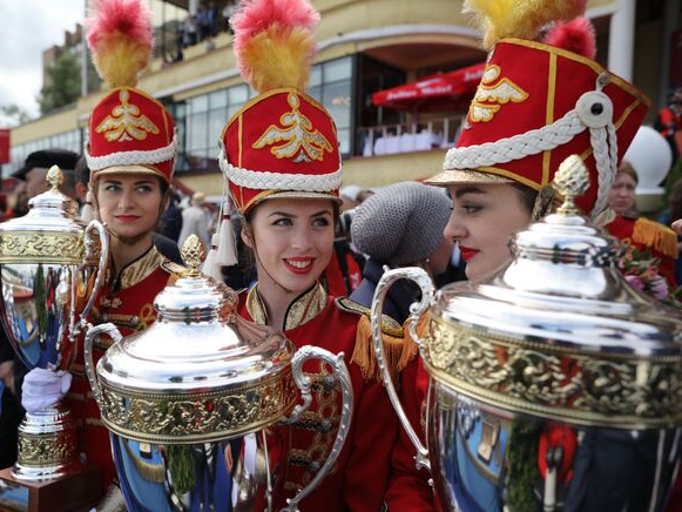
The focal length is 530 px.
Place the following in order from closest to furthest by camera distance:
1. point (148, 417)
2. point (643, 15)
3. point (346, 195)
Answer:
point (148, 417)
point (346, 195)
point (643, 15)

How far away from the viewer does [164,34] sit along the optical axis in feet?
72.6

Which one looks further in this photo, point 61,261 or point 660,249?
point 660,249

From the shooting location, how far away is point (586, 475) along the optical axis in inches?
29.2

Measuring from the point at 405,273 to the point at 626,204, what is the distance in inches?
134

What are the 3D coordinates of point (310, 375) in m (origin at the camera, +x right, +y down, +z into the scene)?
(-0.08, 0.30, 1.32)

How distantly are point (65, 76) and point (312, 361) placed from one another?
43240 mm

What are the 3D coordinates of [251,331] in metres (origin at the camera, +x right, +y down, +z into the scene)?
(-0.19, 0.16, 1.14)

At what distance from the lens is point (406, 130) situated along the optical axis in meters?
13.6

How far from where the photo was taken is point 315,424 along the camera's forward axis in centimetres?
135

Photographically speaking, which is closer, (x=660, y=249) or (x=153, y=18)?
(x=153, y=18)

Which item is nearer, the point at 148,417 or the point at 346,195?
the point at 148,417

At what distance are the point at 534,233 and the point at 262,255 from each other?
998 mm

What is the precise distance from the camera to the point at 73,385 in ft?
6.41

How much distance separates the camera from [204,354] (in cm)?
98

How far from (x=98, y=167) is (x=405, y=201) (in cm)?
133

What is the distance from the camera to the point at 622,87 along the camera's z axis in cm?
127

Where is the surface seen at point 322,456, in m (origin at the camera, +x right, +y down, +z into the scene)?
(-0.05, 0.50, 1.32)

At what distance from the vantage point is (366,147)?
13895mm

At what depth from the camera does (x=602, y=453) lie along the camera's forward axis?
723mm

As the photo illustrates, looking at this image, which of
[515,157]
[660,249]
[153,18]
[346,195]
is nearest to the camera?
[515,157]

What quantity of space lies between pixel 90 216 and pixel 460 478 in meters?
2.25

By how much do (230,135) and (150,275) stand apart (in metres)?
0.74
